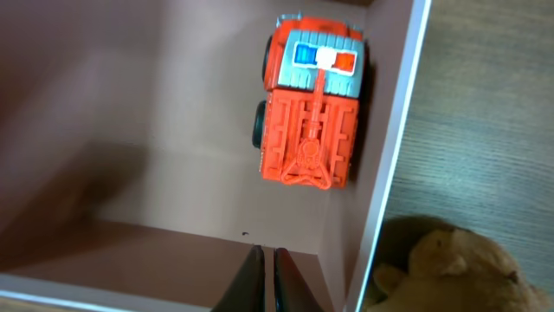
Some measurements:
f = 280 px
Before I do anything, I need to know how wide the red toy truck is. Round it. Tell me briefly.
Answer:
The red toy truck: about 5 centimeters.
What is the true length of the red toy truck, not its size in pixels? Round it. Tell me briefly.
Answer:
Approximately 9 centimeters.
distance from camera to the red toy truck? Round it. Tell me briefly.
Answer:
Somewhere near 14 centimeters.
